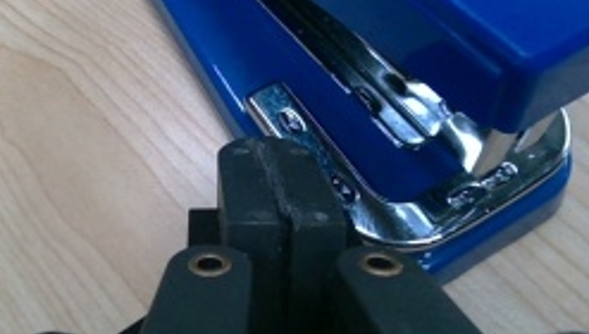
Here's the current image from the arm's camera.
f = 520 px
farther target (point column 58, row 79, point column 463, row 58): point column 58, row 79
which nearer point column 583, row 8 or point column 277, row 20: point column 583, row 8
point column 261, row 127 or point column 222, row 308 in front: point column 222, row 308
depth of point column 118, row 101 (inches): 5
